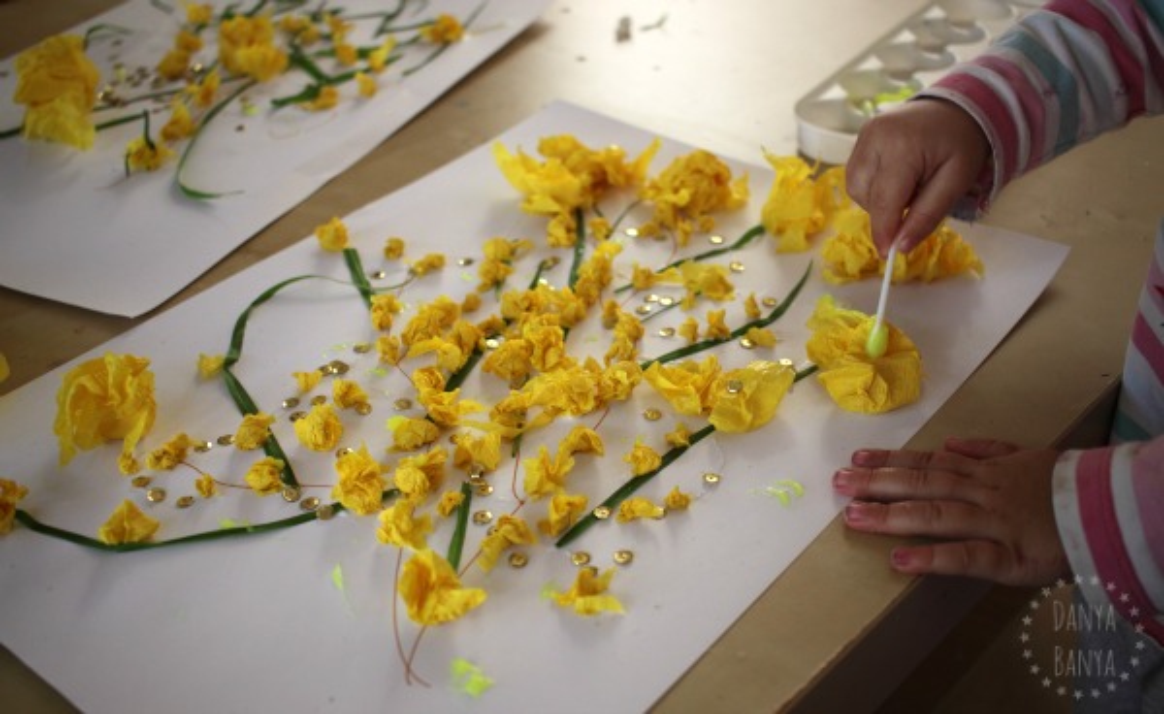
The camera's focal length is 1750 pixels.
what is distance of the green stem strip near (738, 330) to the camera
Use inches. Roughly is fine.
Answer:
32 inches.
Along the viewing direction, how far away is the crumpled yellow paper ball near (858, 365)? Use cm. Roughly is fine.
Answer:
75 centimeters.
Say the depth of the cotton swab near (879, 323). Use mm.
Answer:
771 millimeters.
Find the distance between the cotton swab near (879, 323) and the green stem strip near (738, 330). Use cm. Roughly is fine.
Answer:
7 centimeters.
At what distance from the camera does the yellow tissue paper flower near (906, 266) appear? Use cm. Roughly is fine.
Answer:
82 centimeters.
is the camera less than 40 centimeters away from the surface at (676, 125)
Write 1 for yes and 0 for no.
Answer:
0
